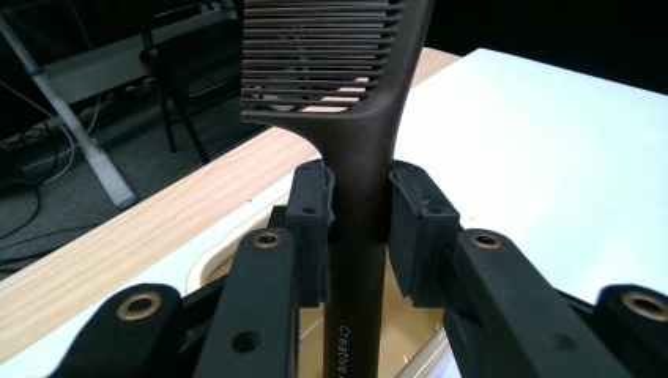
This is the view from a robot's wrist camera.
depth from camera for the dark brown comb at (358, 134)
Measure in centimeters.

8.8 centimeters or so.

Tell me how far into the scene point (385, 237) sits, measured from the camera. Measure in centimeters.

About 9.9 centimeters from the camera.

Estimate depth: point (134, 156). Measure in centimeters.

134.1 centimeters, roughly.

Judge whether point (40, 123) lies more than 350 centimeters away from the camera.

nope

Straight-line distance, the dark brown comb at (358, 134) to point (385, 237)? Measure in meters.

Best guess: 0.031 meters.

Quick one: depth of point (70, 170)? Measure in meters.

Looks like 1.311 meters.

